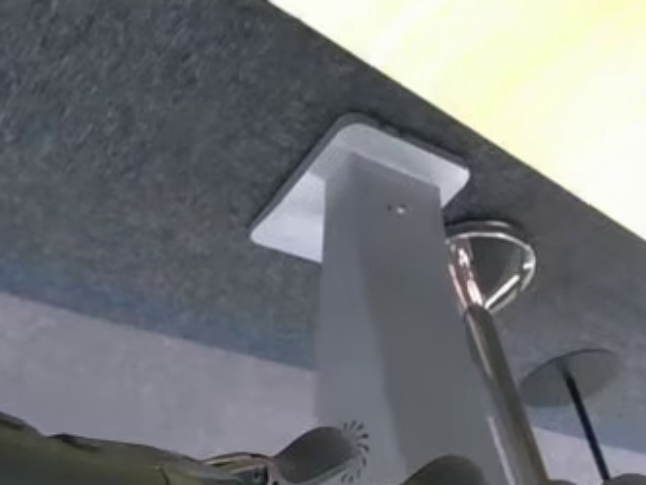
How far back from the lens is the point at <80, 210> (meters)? About 1.555 m from the camera.
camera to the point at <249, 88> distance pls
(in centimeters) I'd say 137.6 cm.
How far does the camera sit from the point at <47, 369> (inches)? Approximately 77.5 in.
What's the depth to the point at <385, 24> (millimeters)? About 362 mm.
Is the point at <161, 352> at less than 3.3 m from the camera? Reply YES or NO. YES
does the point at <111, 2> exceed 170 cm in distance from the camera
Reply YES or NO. NO
